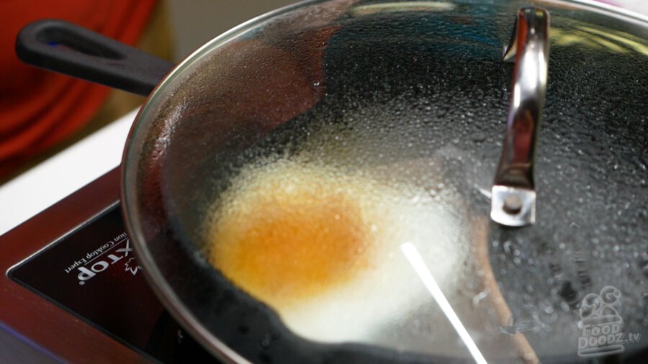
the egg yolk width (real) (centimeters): 5
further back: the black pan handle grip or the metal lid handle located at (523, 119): black pan handle grip
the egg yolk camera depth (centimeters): 31
